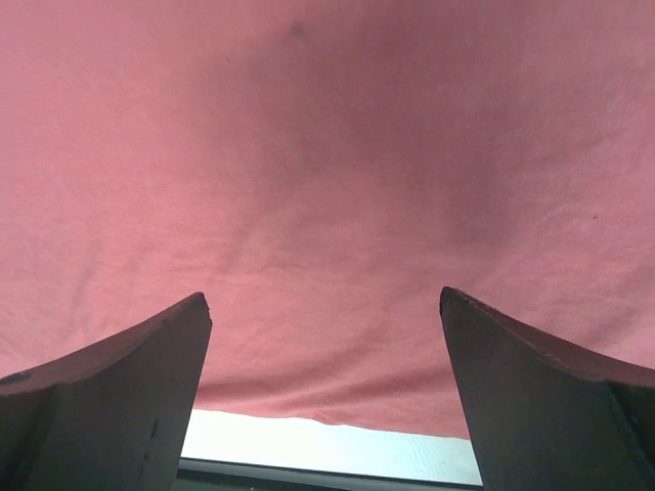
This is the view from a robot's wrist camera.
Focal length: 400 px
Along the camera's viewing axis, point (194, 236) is 8.5 inches out.
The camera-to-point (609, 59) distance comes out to 4.8 inches.
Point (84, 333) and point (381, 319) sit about 9.5 inches from each other.
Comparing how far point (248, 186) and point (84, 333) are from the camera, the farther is point (84, 333).
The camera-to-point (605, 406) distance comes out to 2.4 inches.
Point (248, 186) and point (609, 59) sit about 5.7 inches from each other.
